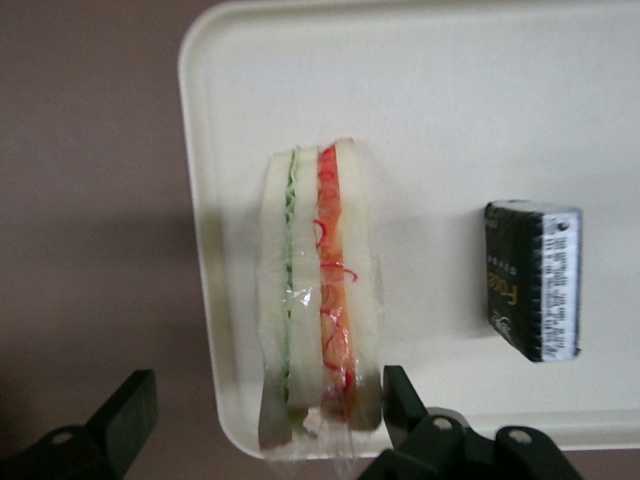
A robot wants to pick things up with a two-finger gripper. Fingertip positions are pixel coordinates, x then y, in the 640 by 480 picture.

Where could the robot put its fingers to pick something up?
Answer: [[508, 350], [525, 188]]

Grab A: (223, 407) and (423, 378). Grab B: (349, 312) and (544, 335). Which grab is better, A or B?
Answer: A

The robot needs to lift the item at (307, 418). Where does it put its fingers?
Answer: [[221, 323], [415, 321]]

